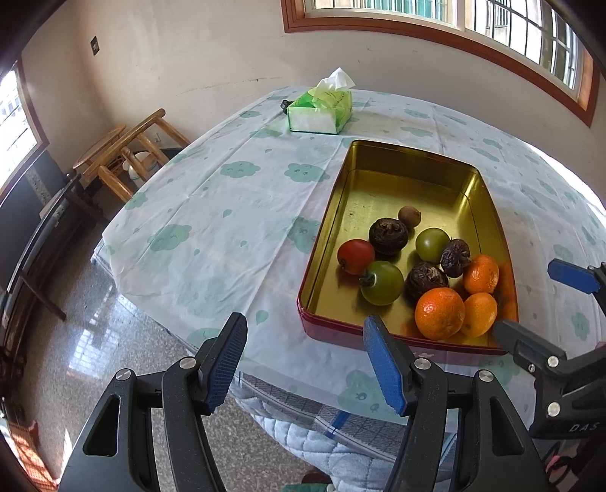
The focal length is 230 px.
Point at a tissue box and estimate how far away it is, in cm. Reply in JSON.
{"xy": [327, 111], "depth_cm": 34.3}
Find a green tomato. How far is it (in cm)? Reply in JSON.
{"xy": [381, 282], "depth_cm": 17.1}
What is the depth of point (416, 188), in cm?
27.3
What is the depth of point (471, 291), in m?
0.17
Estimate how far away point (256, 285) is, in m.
0.21
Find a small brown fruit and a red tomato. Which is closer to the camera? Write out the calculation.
Small brown fruit: at (409, 214), depth ≈ 22.4 cm
Red tomato: at (356, 253), depth ≈ 19.3 cm
Comparison: 19.3 < 22.4
Closer: red tomato
